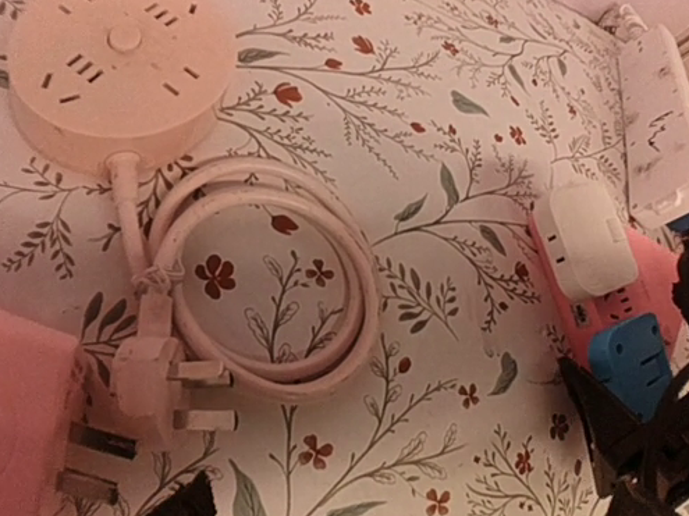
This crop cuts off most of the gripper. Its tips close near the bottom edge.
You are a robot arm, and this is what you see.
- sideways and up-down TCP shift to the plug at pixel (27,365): left by 3.5 inches, then up by 1.3 inches
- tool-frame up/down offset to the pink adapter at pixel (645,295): down by 1.6 inches
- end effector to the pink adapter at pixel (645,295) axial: 6.9 inches
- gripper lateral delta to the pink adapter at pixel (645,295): right by 5.7 inches
